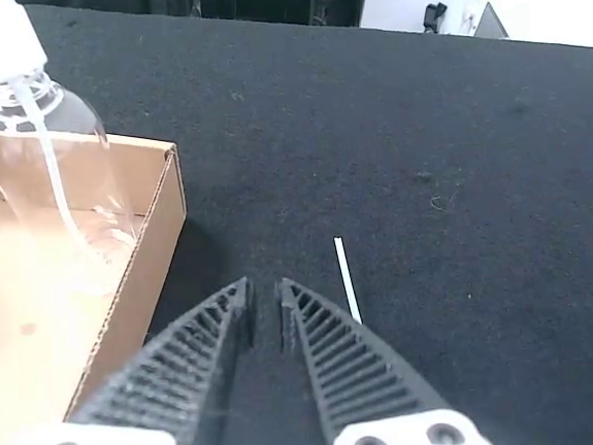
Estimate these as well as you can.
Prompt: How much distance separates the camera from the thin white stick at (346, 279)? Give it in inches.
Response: Roughly 9.9 in

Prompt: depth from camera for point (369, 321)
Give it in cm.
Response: Roughly 23.5 cm

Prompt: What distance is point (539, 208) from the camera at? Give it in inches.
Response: Roughly 11.3 in

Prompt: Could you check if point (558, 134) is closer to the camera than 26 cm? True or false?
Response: False

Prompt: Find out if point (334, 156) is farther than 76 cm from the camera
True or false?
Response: False

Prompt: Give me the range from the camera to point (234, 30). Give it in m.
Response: Roughly 0.392 m

